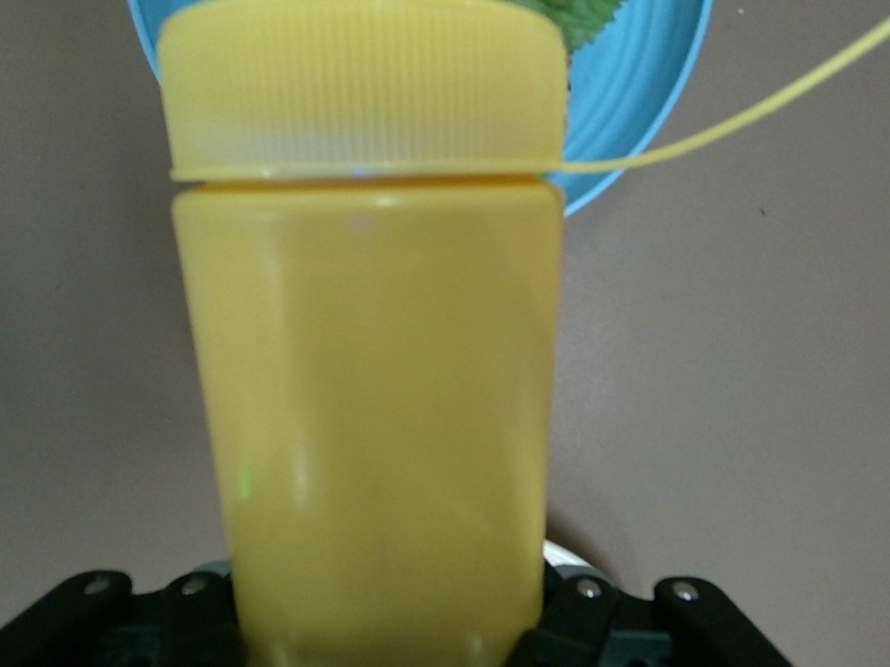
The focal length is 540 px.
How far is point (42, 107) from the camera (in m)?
0.207
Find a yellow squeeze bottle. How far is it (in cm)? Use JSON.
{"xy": [369, 235], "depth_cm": 6.7}
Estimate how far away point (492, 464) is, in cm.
8.2
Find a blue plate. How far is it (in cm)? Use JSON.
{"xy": [629, 77], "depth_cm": 20.2}
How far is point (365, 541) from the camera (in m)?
0.080
